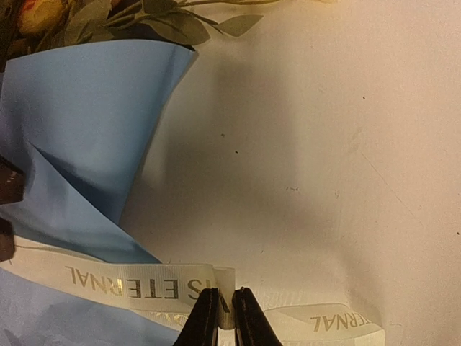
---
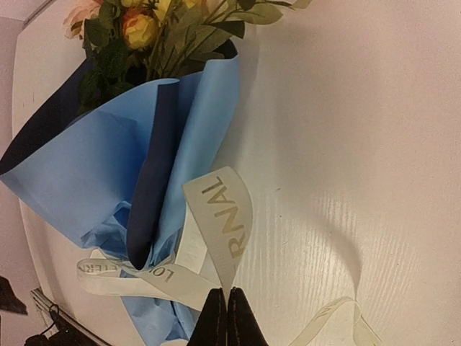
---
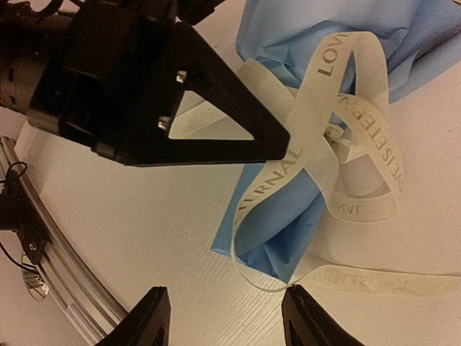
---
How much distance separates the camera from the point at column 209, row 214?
That's 24.5 cm.
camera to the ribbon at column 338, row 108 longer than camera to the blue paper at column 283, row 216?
No.
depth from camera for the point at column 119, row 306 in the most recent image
Maybe 26.1 cm.
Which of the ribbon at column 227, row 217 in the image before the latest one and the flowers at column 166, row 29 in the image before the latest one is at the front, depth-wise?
the ribbon
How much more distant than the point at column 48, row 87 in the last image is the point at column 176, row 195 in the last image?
About 19.0 cm further away.
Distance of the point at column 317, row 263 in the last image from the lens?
It's roughly 20.6 cm from the lens.
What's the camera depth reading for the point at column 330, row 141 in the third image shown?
About 16.2 cm.
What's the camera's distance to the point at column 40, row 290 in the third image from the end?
Its depth is about 11.1 cm.
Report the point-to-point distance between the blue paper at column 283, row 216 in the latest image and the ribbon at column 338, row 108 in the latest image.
That's roughly 8.1 cm.
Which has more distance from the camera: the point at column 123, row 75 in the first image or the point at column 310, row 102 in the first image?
The more distant is the point at column 310, row 102 in the first image.
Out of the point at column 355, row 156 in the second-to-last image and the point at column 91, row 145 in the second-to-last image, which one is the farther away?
The point at column 355, row 156 in the second-to-last image is further.
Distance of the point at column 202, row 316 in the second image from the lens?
Its depth is about 7.3 cm.
